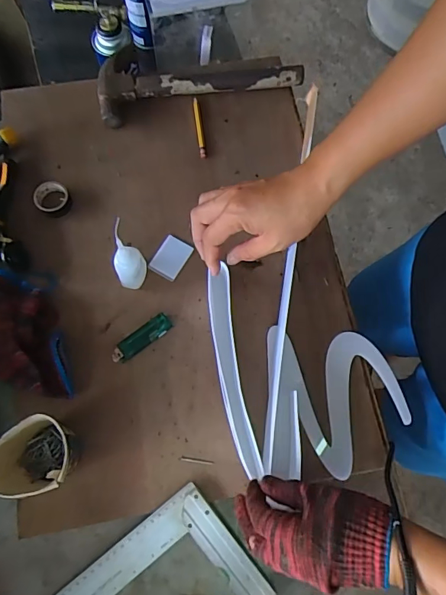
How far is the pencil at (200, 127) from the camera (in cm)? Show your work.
Opposite edges: (195, 97), (203, 158)
Real size across the view ≈ 8.9 cm
Size in pixels = √((203 - 195)² + (158 - 97)²) = 62 px
Focal length ≈ 440 px
Depth = focal length × real size / size in pixels = 440 × 8.9 / 62 = 63.2 cm
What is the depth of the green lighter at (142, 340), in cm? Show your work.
Opposite edges: (112, 359), (170, 318)
Real size across the view ≈ 8.8 cm
Size in pixels = √((170 - 112)² + (359 - 318)²) = 71 px
Depth = focal length × real size / size in pixels = 440 × 8.8 / 71 = 54.5 cm
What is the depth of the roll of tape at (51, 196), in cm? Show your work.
Opposite edges: (32, 198), (70, 198)
Real size across the view ≈ 5.2 cm
Size in pixels = 70 - 32 = 38 px
Depth = focal length × real size / size in pixels = 440 × 5.2 / 38 = 60.2 cm
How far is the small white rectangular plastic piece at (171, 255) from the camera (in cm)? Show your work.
Opposite edges: (182, 240), (159, 275)
Real size across the view ≈ 5.5 cm
Size in pixels = √((182 - 159)² + (275 - 240)²) = 42 px
Depth = focal length × real size / size in pixels = 440 × 5.5 / 42 = 57.6 cm
